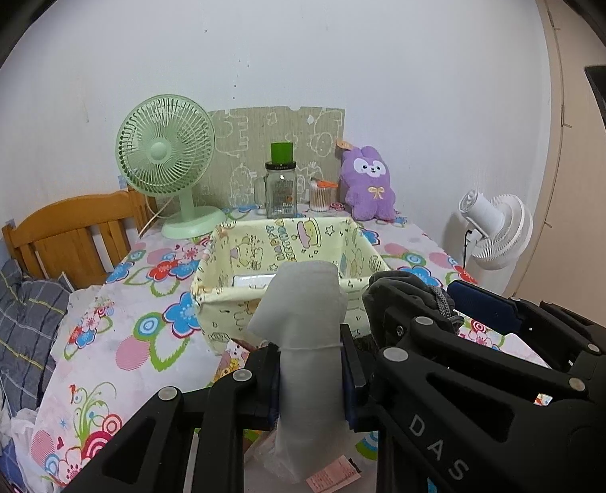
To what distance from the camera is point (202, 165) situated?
45.4cm

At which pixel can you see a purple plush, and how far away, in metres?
(369, 184), 0.597 metres

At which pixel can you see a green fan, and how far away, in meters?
(167, 161), 0.403 meters

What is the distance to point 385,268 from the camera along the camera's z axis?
0.239 m

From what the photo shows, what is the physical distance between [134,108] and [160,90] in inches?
9.44

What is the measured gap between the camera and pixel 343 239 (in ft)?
1.196

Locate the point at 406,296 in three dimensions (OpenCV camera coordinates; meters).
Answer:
(0.056, 0.027, 0.124)

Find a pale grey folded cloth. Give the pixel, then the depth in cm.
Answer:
(303,318), 8.2 cm

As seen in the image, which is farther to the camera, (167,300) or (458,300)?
(167,300)

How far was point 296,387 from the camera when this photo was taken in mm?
76

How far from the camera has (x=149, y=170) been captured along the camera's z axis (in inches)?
15.80

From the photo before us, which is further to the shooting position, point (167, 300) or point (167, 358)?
point (167, 300)

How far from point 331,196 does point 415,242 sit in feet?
1.000

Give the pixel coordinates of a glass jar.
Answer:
(281, 190)

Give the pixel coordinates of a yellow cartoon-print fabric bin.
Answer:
[291, 242]

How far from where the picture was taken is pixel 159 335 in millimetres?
276

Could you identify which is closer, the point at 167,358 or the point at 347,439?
the point at 347,439

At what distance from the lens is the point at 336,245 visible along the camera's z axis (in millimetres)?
368

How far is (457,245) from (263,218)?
2.644ft

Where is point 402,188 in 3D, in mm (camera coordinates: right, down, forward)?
(324, -196, 750)

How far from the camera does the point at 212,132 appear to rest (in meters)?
0.425

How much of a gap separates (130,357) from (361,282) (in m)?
0.297
